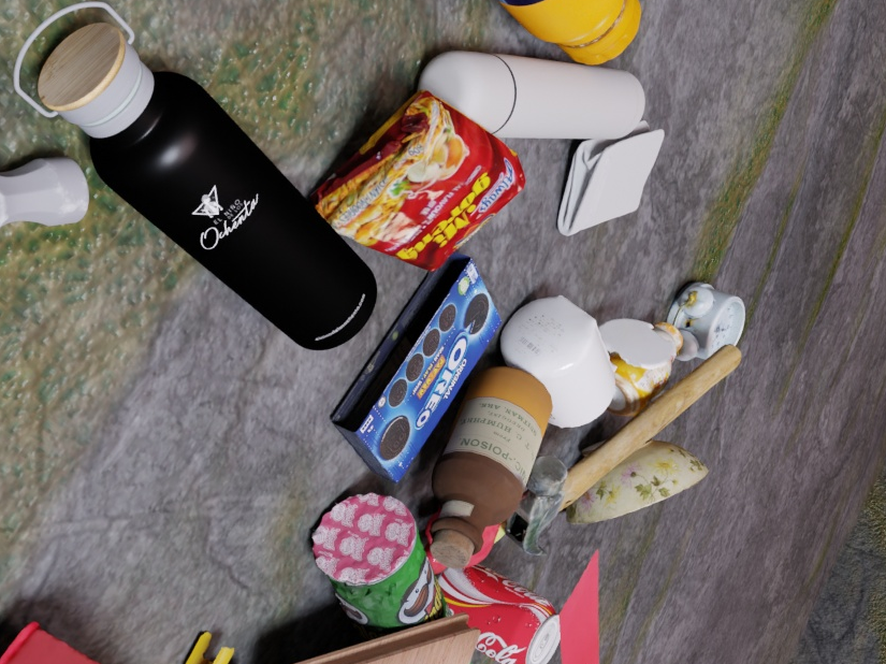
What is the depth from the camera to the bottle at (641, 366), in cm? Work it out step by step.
Opposite edges: (630, 318), (630, 415)
Actual size parallel to the image plane ≈ 9.4 cm
Apparent size = 415 - 318 = 97 px
Focal length ≈ 990 px
Distance = focal length · actual size / apparent size = 990 · 9.4 / 97 = 95.9 cm
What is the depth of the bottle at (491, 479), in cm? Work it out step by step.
Opposite edges: (519, 368), (440, 569)
Actual size parallel to the image plane ≈ 15.9 cm
Apparent size = √((519 - 440)² + (569 - 368)²) = 216 px
Distance = focal length · actual size / apparent size = 990 · 15.9 / 216 = 72.9 cm
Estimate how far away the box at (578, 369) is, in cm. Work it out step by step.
Opposite edges: (499, 342), (679, 342)
Actual size parallel to the image plane ≈ 15.0 cm
Apparent size = 679 - 499 = 180 px
Distance = focal length · actual size / apparent size = 990 · 15.0 / 180 = 82.5 cm
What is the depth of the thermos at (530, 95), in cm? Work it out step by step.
Opposite edges: (417, 87), (645, 107)
Actual size parallel to the image plane ≈ 15.7 cm
Apparent size = √((645 - 417)² + (107 - 87)²) = 229 px
Distance = focal length · actual size / apparent size = 990 · 15.7 / 229 = 67.9 cm
